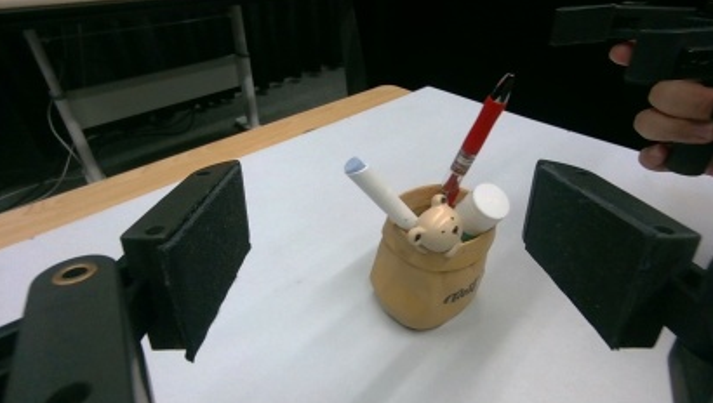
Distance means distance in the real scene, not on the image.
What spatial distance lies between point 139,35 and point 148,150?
21.11 inches

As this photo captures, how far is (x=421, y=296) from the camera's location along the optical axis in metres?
0.25

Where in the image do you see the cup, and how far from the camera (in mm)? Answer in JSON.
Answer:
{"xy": [432, 273], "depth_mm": 238}

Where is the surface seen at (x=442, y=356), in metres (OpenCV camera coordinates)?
(0.058, 0.105, 0.255)

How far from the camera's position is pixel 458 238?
218 millimetres

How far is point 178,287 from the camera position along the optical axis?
0.240ft

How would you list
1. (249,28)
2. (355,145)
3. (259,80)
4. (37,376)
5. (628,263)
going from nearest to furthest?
1. (37,376)
2. (628,263)
3. (355,145)
4. (249,28)
5. (259,80)

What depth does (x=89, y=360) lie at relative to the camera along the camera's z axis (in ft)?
0.16

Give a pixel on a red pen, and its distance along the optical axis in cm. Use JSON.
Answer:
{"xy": [475, 139], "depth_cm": 23.1}

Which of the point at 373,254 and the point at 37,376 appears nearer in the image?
the point at 37,376

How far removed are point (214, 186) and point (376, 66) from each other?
59.63 inches

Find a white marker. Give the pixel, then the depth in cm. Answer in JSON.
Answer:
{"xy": [379, 193], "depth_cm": 22.0}

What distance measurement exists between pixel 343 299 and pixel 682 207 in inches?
14.40

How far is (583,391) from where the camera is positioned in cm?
23.5

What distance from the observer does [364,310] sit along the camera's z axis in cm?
28.7

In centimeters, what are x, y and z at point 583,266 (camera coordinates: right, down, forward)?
(5.3, 1.5, 8.8)

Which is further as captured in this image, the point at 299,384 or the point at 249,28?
the point at 249,28

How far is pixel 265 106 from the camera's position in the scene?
2200 mm

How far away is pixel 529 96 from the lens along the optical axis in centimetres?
101.5

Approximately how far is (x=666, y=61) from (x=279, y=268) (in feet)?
0.94
